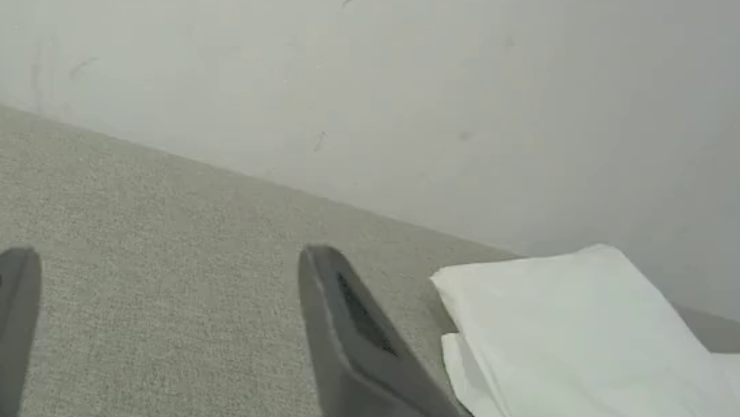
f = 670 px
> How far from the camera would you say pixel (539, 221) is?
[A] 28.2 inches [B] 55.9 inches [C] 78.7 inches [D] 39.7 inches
A
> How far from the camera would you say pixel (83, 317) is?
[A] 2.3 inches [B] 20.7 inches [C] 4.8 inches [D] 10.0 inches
D
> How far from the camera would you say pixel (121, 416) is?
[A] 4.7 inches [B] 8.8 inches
B
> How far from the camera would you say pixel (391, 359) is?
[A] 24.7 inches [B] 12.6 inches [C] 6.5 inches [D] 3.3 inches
D
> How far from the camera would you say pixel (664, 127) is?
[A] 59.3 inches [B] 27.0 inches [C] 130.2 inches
B
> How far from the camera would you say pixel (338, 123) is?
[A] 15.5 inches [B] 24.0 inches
B
